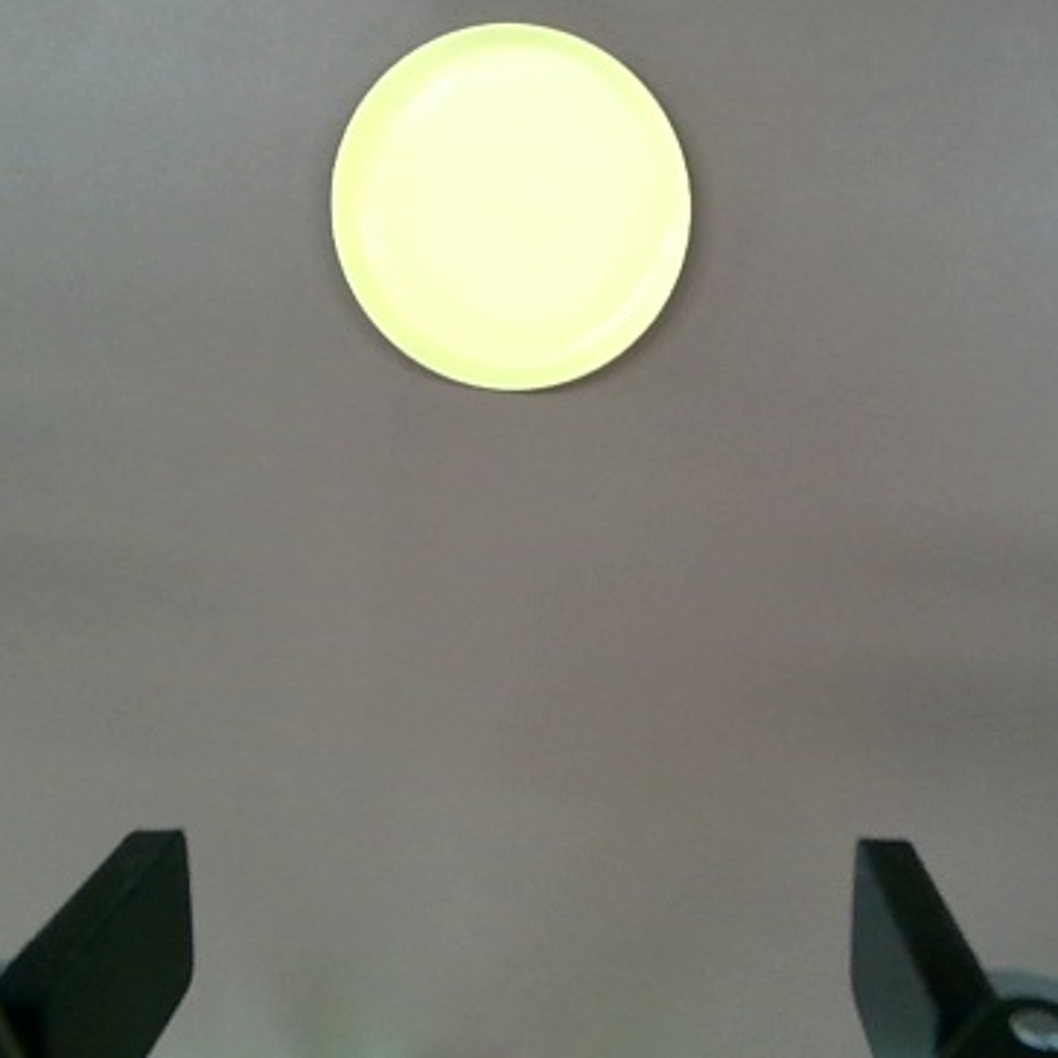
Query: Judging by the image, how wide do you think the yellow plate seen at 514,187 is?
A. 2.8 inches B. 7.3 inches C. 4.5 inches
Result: B.
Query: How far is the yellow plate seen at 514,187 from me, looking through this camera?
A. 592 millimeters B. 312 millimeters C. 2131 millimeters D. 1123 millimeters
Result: A.
